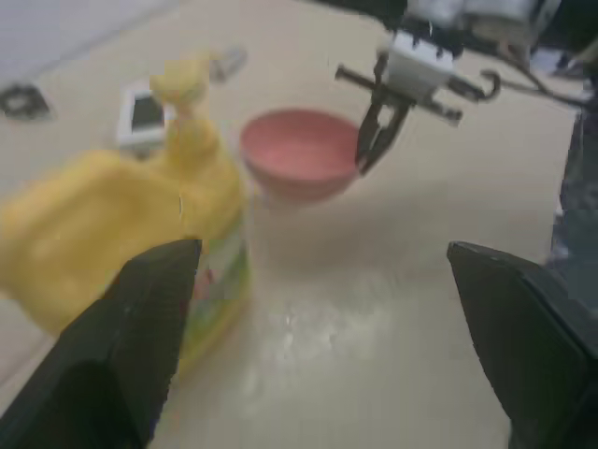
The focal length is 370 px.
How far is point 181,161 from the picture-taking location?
228mm

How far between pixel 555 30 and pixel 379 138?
0.148 m

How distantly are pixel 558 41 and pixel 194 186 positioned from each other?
28.9cm

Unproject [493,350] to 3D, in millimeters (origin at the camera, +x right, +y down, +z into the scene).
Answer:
(42, 27, 79)

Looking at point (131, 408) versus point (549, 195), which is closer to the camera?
point (131, 408)

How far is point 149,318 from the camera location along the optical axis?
6.7 cm

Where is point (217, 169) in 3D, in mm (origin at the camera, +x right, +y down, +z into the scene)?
(-53, -37, 240)

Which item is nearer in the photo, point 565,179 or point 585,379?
point 585,379

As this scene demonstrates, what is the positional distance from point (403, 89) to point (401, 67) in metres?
0.023

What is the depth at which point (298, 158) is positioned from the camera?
37.8cm

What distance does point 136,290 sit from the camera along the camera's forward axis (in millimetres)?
67

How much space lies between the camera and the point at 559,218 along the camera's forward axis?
1.475ft

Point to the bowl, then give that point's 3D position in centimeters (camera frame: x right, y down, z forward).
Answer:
[299,149], at (0.1, -8.0, 38.6)

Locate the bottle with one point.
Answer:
[141, 224]

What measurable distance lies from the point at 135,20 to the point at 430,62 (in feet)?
2.110

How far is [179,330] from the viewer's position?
0.086 m

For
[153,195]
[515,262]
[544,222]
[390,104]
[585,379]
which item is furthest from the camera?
[544,222]

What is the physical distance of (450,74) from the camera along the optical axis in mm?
274

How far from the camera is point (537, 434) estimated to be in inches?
2.56
